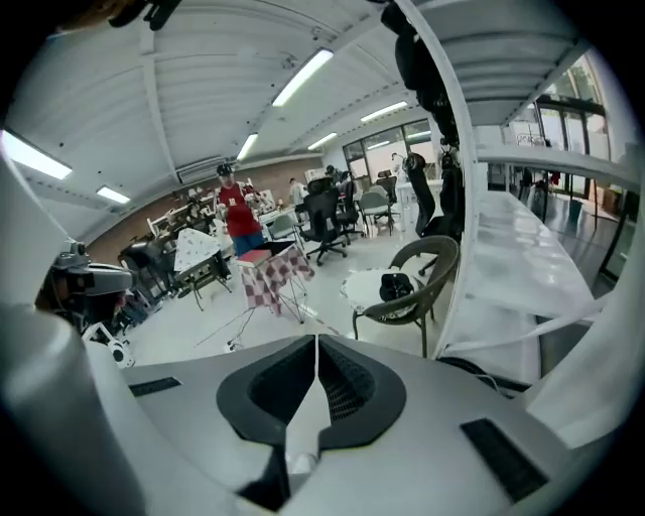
### Taking depth into account, what's the distance between point (x=415, y=212) and point (x=269, y=178)? Round it. Reply in plain English.
Somewhere around 13 ft.

### How far does the camera sit from point (x=415, y=212)? Round it. Reply in plain English.
That's 9 ft.

### Are the camera and point (x=355, y=145) separated by more than 6 ft? Write 1 for yes and 0 for no.
1

### What's the distance to point (x=267, y=154) from the camera position? Round it. Reply in plain English.
Approximately 13 ft.

### Out of point (x=269, y=178) and point (x=201, y=141), which is closer in? Reply in plain English.
Point (x=201, y=141) is nearer.

### Along the viewing direction, how far away is point (x=350, y=177)? Round it. Reply in plain English.
Estimated at 7 ft.

### Could you tell me how far apart point (x=267, y=154) and point (x=201, y=141) really are? Round it. Reply in plain English.
Estimated: 7 ft.

### Does the gap between the lens and point (x=418, y=353) exceed 5 ft? Write 1 for yes and 0 for no.
0

